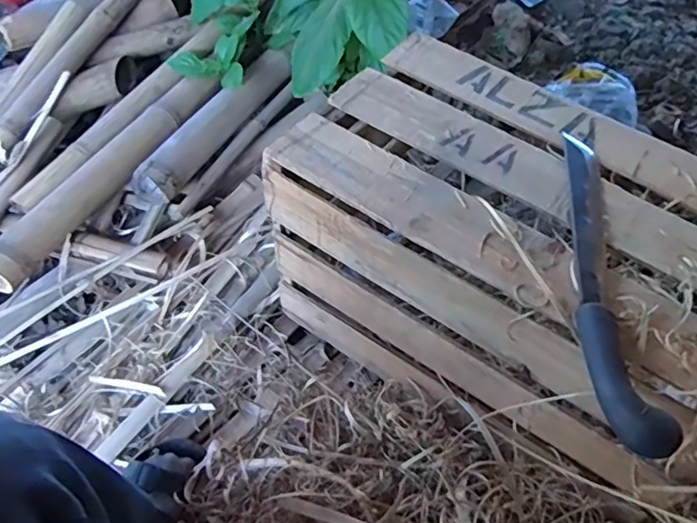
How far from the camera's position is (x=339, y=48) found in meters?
1.049

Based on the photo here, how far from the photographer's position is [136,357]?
0.877 meters

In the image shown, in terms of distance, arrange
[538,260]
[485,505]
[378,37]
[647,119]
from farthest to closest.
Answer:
1. [647,119]
2. [378,37]
3. [485,505]
4. [538,260]

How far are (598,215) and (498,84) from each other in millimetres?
253

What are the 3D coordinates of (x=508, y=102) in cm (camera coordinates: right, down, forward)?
(21.7, -21.4, 73.3)

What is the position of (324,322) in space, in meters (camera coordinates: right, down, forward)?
(-0.037, 0.095, 0.865)

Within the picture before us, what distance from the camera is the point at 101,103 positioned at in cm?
115.2

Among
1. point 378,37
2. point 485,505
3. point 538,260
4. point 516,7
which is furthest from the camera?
point 516,7

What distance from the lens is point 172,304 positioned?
3.084ft

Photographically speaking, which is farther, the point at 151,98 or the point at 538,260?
the point at 151,98

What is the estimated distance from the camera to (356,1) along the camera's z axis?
1034 mm

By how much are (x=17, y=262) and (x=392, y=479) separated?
0.643m

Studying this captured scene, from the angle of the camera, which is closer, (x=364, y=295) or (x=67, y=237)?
(x=364, y=295)

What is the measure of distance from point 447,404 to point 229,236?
1.698ft

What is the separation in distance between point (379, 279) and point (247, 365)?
0.322m

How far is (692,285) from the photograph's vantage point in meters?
0.550

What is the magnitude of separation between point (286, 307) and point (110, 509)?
1.455ft

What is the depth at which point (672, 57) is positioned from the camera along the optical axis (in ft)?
4.656

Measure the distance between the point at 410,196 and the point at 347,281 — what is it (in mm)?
160

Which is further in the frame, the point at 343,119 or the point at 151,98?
the point at 151,98

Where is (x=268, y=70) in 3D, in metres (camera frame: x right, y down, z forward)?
(-0.175, -0.418, 1.212)

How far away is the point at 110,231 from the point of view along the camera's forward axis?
997 mm

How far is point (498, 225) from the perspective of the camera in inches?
23.43
